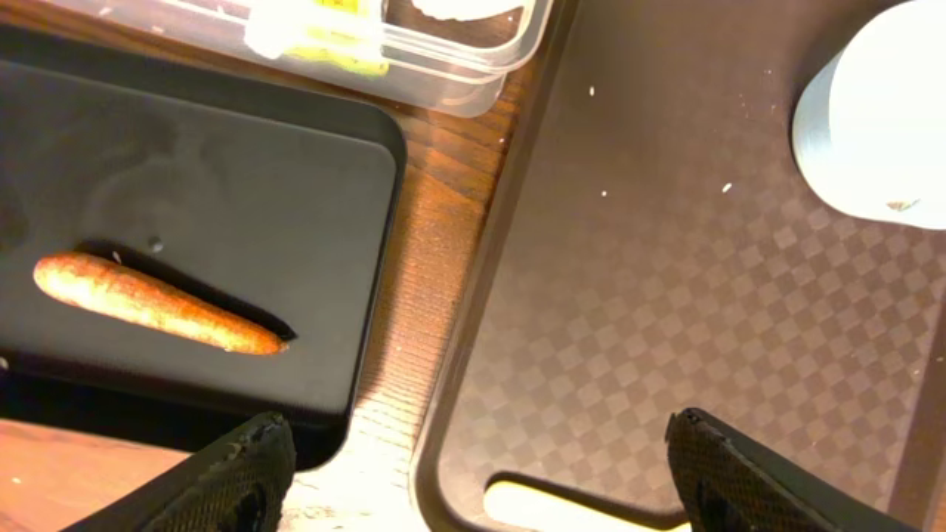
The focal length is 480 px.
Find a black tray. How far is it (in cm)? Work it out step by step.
Location: (241, 169)
Edges: (128, 438), (208, 71)
Size in the image = √((208 − 128)² + (438 − 71)²) = 376 px
Physical size ≈ 20.5 cm
Distance from the camera = focal length × physical size ÷ size in the image = 480 × 20.5 ÷ 376 = 26.2 cm
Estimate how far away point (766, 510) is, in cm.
6.2
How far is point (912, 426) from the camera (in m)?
0.292
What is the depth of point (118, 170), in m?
0.272
